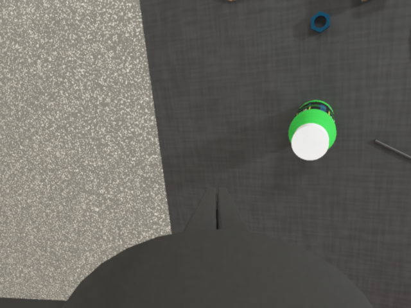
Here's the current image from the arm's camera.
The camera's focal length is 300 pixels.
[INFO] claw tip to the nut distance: 27.6 cm
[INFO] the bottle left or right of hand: right
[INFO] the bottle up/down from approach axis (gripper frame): 1.5 cm up
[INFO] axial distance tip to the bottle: 10.9 cm
